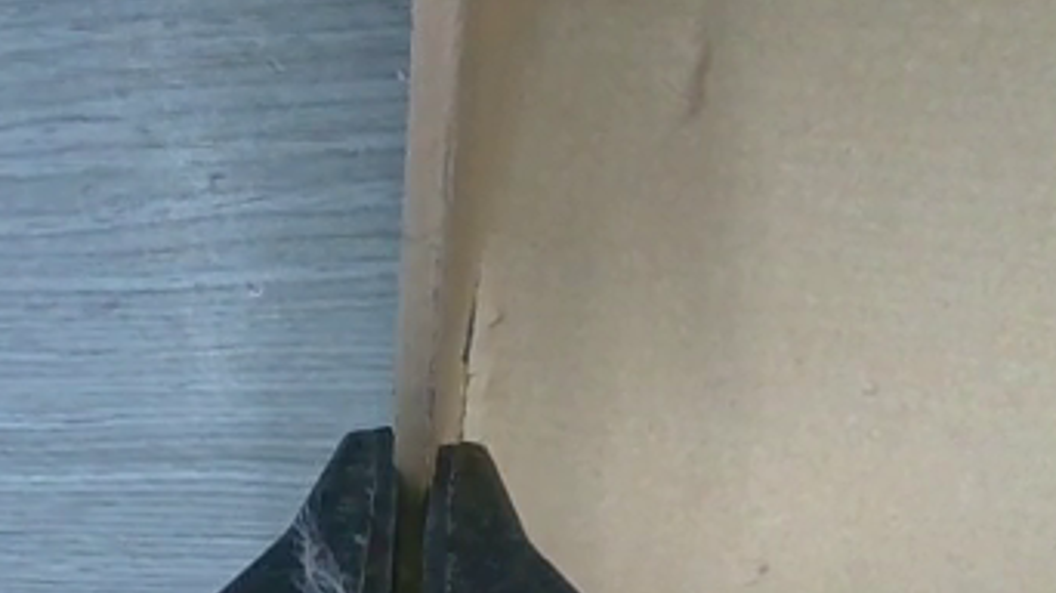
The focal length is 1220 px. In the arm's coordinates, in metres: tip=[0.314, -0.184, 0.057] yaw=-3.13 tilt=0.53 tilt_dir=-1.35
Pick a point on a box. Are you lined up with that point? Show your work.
Box: pixel (900, 196)
Spot straight below the gripper: (432, 323)
Gap right in the picture ≈ 0.067 m
Gap up in the picture ≈ 0.025 m
Picture right, in the arm's axes = (cos(yaw), sin(yaw)) = (cos(-3.13), sin(-3.13)) = (-1.000, -0.012)
Picture up, in the arm's axes = (-sin(yaw), cos(yaw)) = (0.012, -1.000)
Move = gap right × picture right + gap up × picture up = 0.067 × (-1.000, -0.012) + 0.025 × (0.012, -1.000) = (-0.067, -0.026) m
Target = tip + move = (0.314, -0.184) + (-0.067, -0.026) = (0.247, -0.210) m
Length of the move = √((-0.067)² + (-0.026)²) = 0.072 m
Lined up (within 0.02 m)? 0.072 ≥ 0.02, so no
